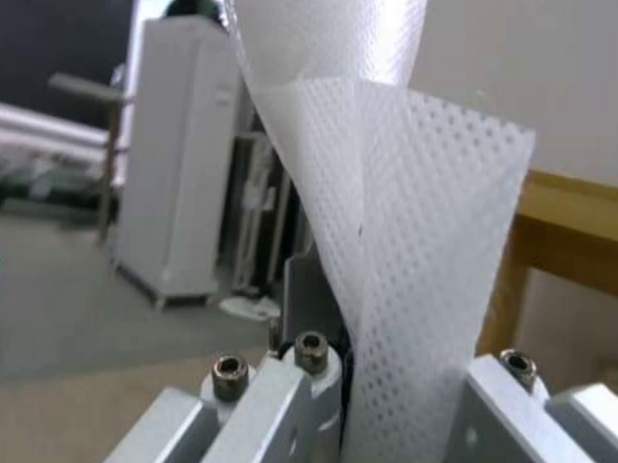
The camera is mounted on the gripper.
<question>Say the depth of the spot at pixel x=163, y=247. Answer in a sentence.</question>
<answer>I'd say 198 centimeters.</answer>
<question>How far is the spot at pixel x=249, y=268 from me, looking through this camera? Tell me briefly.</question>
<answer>Depth: 246 centimeters.</answer>
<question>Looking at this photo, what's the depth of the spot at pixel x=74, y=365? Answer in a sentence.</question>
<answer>Its depth is about 132 centimeters.</answer>
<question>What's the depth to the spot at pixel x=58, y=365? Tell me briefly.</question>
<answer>130 centimeters from the camera.</answer>
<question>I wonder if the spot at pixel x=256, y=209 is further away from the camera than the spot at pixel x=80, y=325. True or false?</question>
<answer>True</answer>
